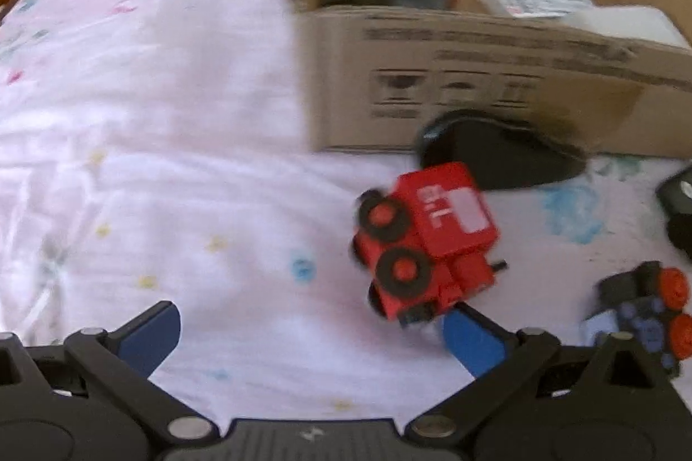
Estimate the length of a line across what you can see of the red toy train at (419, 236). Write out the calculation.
Physical size ≈ 4.6 cm
Edge pixels: (396, 183), (451, 306)
Size in pixels = √((451 - 396)² + (306 - 183)²) = 135 px
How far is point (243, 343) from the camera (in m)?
0.148
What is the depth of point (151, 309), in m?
0.120
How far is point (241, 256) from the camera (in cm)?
16.5
